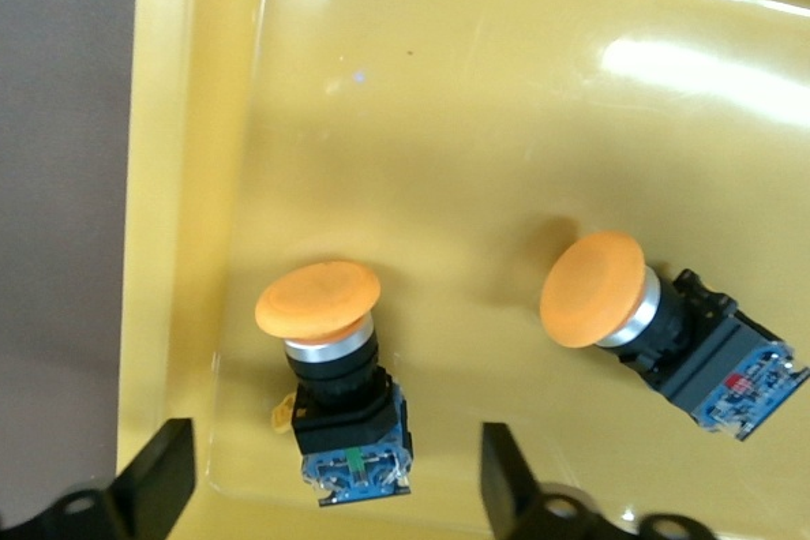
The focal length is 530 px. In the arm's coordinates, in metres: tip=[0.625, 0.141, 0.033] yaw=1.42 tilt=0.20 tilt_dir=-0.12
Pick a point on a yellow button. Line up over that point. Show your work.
Yellow button: pixel (330, 372)
Spot straight below the gripper: (342, 427)
Error right in the image ≈ -0.002 m
Error up in the image ≈ 0.021 m
Image right, in the arm's axes = (cos(yaw), sin(yaw)) = (cos(1.42), sin(1.42)) = (0.150, 0.989)
Image up, in the arm's axes = (-sin(yaw), cos(yaw)) = (-0.989, 0.150)
Move = error right × image right + error up × image up = -0.002 × (0.150, 0.989) + 0.021 × (-0.989, 0.150) = (-0.021, 0.001) m
New position = tip + move = (0.625, 0.141) + (-0.021, 0.001) = (0.604, 0.142) m
Length of the move = √((-0.021)² + 0.001²) = 0.021 m
Already lined up (within 0.02 m)? 0.021 ≥ 0.02, so no
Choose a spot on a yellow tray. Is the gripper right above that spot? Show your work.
Yellow tray: pixel (483, 120)
Spot straight below the gripper: (342, 427)
Error right in the image ≈ 0.047 m
Error up in the image ≈ 0.092 m
Image right, in the arm's axes = (cos(yaw), sin(yaw)) = (cos(1.42), sin(1.42)) = (0.150, 0.989)
Image up, in the arm's axes = (-sin(yaw), cos(yaw)) = (-0.989, 0.150)
Move = error right × image right + error up × image up = 0.047 × (0.150, 0.989) + 0.092 × (-0.989, 0.150) = (-0.084, 0.060) m
New position = tip + move = (0.625, 0.141) + (-0.084, 0.060) = (0.541, 0.201) m
Length of the move = √((-0.084)² + 0.060²) = 0.103 m
Lined up (within 0.02 m)? 0.103 ≥ 0.02, so no
